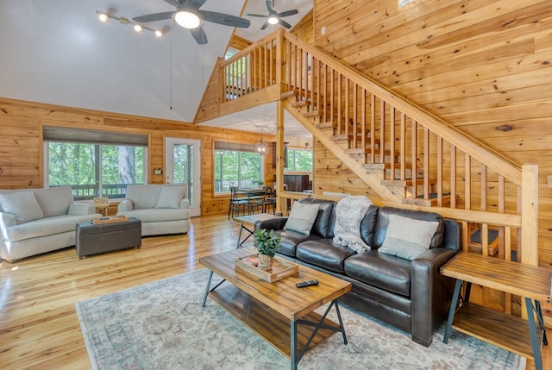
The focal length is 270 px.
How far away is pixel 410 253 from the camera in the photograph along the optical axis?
233cm

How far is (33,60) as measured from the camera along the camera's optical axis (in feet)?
14.5

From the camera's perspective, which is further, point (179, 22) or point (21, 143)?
point (21, 143)

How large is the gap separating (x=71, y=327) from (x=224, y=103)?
15.1 ft

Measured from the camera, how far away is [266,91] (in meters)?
4.62

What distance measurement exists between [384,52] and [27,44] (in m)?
5.38

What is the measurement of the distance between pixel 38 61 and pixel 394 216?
579 centimetres

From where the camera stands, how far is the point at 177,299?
2.62 metres

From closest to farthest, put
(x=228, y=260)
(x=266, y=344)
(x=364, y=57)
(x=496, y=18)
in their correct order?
(x=266, y=344) < (x=228, y=260) < (x=496, y=18) < (x=364, y=57)

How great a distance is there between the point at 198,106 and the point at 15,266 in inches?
175

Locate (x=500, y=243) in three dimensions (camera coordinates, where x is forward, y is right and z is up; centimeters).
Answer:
(230, 189, -49)

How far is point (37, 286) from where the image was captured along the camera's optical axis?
9.55 ft

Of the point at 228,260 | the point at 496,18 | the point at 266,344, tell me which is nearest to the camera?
the point at 266,344

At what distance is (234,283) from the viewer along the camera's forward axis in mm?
2029

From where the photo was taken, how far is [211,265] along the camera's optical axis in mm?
2354

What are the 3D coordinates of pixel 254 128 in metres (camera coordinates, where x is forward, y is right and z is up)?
(7.41, -0.57, 1.52)

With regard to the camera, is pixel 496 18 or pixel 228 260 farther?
pixel 496 18

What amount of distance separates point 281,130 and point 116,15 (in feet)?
10.5

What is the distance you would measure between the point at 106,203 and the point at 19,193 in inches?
44.7

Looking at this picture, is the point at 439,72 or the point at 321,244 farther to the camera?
the point at 439,72

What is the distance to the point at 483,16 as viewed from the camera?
2975mm

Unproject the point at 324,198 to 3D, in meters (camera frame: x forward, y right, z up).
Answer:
(3.68, 0.65, -0.19)

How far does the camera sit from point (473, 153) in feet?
7.78
